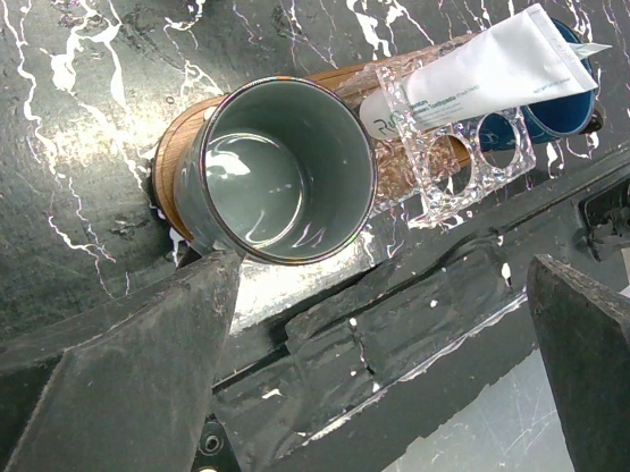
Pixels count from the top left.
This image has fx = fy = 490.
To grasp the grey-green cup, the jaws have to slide left.
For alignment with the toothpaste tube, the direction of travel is right.
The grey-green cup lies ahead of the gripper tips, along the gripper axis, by 12.5 centimetres.
